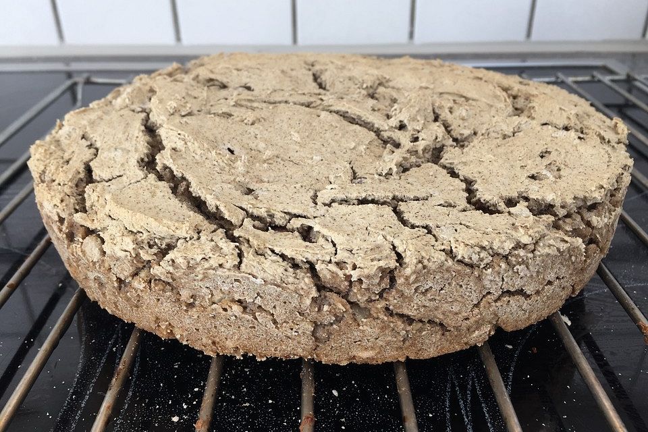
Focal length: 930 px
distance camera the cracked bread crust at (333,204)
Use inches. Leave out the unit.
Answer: 15.4
